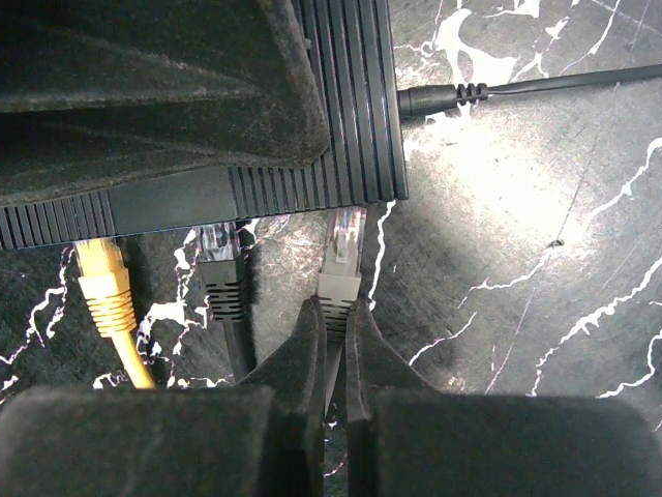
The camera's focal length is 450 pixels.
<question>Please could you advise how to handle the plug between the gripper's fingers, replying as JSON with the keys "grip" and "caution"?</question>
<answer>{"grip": "Hold the plug by its grey boot with gentle, even pressure and keep it straight.", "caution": "Avoid squeezing the clear tip or pulling on the cable."}</answer>
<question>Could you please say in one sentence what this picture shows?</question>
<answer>A gripper holds a grey network-style plug at the edge of a ribbed black box, which has other cables running to it on a dark marbled surface.</answer>
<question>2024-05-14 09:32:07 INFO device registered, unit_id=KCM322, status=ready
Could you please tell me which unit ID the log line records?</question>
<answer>The unit ID recorded is KCM322.</answer>
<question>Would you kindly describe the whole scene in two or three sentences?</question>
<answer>A ribbed black box lies on a dark surface with white marble-like veins, partly hidden by a dark object at the top of the view. Yellow, black and grey cables with clear-tipped plugs meet its lower edge, and a thin black cable meets its right side. Dark gripper fingers close around the grey plug, and a bright patch of light reflects off the surface.</answer>
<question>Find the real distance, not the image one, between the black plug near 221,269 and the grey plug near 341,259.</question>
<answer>4.2 centimeters</answer>
